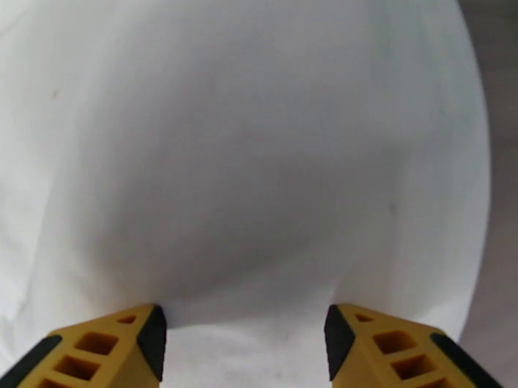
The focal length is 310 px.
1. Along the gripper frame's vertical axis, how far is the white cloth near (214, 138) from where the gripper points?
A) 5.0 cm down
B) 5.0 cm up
B
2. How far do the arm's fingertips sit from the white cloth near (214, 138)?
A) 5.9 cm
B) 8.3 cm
A
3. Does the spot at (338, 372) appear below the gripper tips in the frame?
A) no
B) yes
B
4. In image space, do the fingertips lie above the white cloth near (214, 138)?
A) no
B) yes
A
